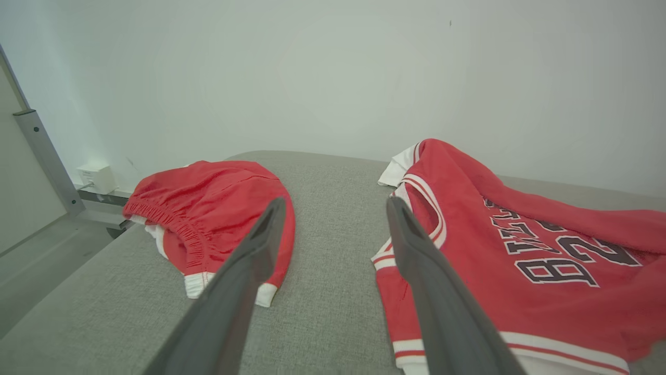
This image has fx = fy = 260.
Quick one: the surface at <76, 115> or the jersey at <520, 250>, which is farther out from the camera? Tell me briefly.
Farther: the surface at <76, 115>
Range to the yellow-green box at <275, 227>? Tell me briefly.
I don't see a yellow-green box.
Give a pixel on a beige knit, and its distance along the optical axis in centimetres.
There isn't a beige knit in this view.
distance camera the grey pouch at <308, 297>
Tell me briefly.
This photo doesn't show any grey pouch.
